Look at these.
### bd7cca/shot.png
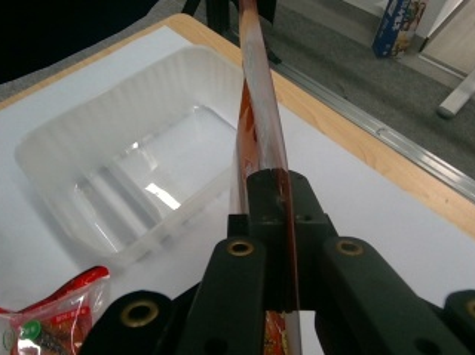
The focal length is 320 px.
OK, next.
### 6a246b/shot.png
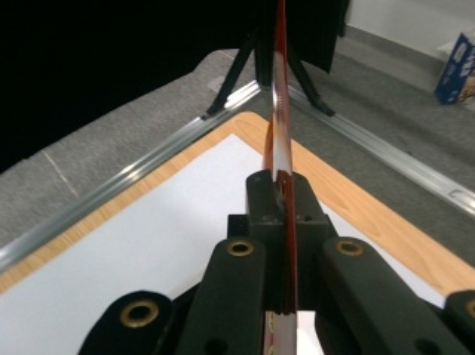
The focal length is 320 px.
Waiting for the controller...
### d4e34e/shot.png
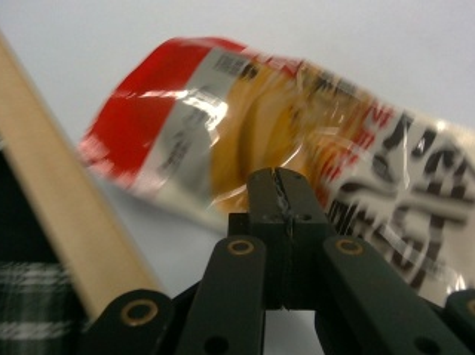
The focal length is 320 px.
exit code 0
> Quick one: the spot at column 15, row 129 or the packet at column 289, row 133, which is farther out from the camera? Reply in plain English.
Given the packet at column 289, row 133 and the spot at column 15, row 129, the farther one from the lens is the spot at column 15, row 129.
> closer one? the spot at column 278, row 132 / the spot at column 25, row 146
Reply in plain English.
Looking at the spot at column 278, row 132 and the spot at column 25, row 146, the camera sits closer to the spot at column 278, row 132.
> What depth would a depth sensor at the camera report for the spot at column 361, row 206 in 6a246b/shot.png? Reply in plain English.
The depth of the spot at column 361, row 206 in 6a246b/shot.png is 0.417 m.
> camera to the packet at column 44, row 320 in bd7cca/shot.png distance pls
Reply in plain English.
The camera is separated from the packet at column 44, row 320 in bd7cca/shot.png by 0.292 m.
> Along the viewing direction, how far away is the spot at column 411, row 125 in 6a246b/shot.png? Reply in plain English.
The range from the camera to the spot at column 411, row 125 in 6a246b/shot.png is 1.318 m.
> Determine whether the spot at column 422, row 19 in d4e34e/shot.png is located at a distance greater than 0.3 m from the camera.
No.
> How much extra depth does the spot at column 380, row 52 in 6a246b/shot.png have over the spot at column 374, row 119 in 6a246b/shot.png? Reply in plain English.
The camera's distance to the spot at column 380, row 52 in 6a246b/shot.png is greater than its distance to the spot at column 374, row 119 in 6a246b/shot.png by 0.256 m.
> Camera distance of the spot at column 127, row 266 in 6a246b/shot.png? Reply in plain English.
The distance from the camera to the spot at column 127, row 266 in 6a246b/shot.png is 0.385 m.
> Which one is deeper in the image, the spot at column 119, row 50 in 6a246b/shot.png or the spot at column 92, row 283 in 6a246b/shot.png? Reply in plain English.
When the spot at column 92, row 283 in 6a246b/shot.png and the spot at column 119, row 50 in 6a246b/shot.png are compared by camera distance, the farther is the spot at column 119, row 50 in 6a246b/shot.png.
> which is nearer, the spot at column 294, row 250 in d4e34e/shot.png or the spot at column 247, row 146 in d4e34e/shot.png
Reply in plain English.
Comparing the spot at column 294, row 250 in d4e34e/shot.png and the spot at column 247, row 146 in d4e34e/shot.png, the smaller distance from the camera belongs to the spot at column 294, row 250 in d4e34e/shot.png.
